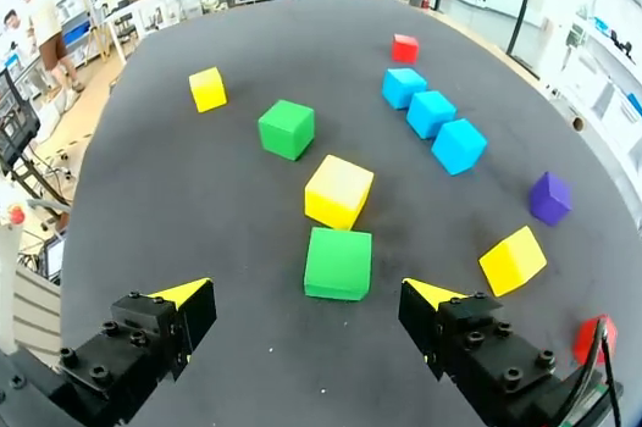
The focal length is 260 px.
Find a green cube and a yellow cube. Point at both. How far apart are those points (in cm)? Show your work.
Green cube: pixel (339, 253), depth: about 11.9 cm
Yellow cube: pixel (337, 189), depth: about 13.9 cm
Difference in the image plane: about 3.0 cm
Depth difference = 13.9 - 11.9 = 2.0 cm
Straight-line distance = sqrt(difference in the image plane^2 + depth difference^2) = sqrt(3.0^2 + 2.0^2) = 3.6 cm
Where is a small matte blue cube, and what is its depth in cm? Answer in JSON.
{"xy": [459, 145], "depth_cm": 16.8}
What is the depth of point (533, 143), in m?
0.218
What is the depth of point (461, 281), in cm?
13.7
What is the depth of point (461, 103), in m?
0.250
